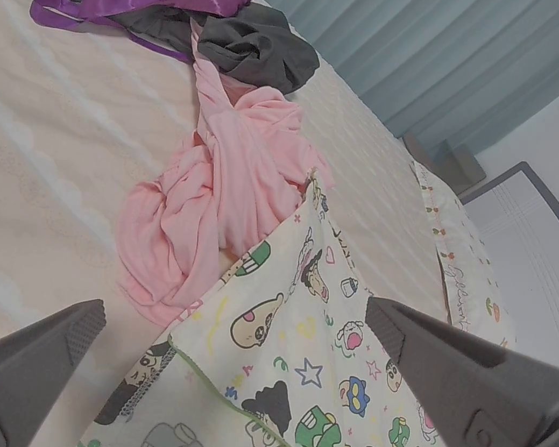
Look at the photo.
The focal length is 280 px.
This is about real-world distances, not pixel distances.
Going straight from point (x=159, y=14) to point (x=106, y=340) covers 377 millimeters.
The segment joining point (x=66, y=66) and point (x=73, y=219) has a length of 160 millimeters.
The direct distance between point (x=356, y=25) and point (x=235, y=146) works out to 1320 millimeters.
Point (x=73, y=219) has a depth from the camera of 158 millimeters.
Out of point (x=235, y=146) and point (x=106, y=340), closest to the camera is point (x=106, y=340).
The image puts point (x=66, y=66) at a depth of 186 millimeters.
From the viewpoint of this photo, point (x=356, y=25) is 1118 millimeters away.
